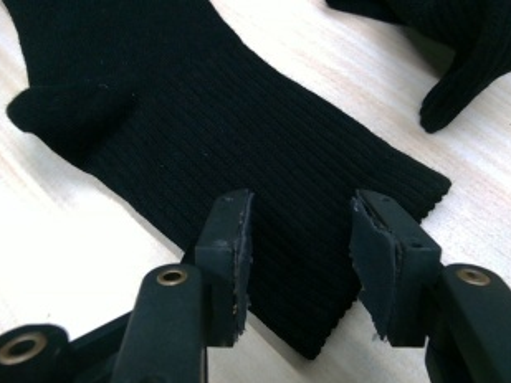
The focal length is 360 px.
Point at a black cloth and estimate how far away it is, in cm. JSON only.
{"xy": [152, 103], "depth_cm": 13.4}
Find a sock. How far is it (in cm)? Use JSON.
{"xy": [482, 27], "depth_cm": 9.8}
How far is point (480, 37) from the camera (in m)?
0.10
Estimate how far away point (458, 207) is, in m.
0.12
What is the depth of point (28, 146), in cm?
13.1
